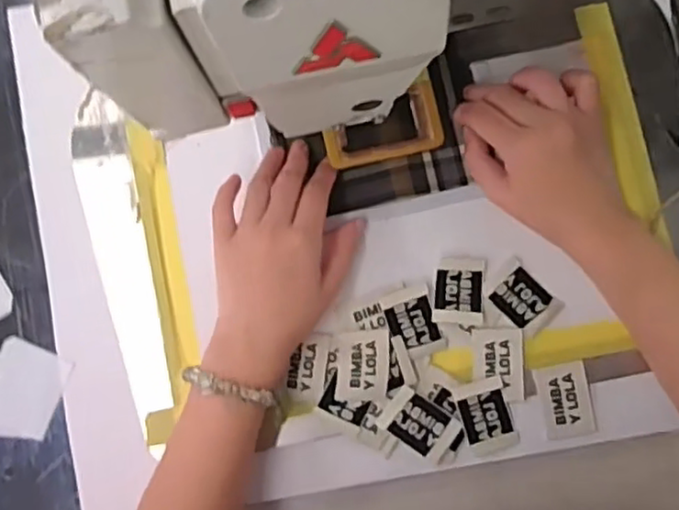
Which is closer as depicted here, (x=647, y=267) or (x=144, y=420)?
(x=647, y=267)

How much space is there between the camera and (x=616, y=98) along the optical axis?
1.567 feet

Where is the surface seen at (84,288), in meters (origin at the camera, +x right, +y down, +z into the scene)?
(-0.183, 0.024, 0.479)

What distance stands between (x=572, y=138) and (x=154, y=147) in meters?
0.289

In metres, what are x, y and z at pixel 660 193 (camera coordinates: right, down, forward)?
(0.226, -0.044, 0.470)

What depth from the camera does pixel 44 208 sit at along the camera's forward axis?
0.489 meters

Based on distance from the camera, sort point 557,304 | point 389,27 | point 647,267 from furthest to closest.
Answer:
point 557,304
point 647,267
point 389,27

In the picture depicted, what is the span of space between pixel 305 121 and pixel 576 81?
0.179m

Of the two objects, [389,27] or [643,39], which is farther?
[643,39]

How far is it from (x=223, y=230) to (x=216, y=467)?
0.488 ft

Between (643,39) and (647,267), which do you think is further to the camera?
(643,39)

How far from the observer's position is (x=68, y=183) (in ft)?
1.609

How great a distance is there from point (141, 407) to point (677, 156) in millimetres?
417

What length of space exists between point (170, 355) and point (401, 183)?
203 mm

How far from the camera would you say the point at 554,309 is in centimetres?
46.0

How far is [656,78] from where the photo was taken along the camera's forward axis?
1.565 ft

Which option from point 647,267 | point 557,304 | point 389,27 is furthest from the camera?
point 557,304

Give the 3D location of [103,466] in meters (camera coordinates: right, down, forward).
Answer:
(-0.164, 0.147, 0.462)

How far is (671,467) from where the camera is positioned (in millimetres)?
464

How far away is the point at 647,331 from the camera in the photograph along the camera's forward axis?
425 mm

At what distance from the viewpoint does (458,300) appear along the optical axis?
462 millimetres

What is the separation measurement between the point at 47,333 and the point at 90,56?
0.283 m

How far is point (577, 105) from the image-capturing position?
431mm
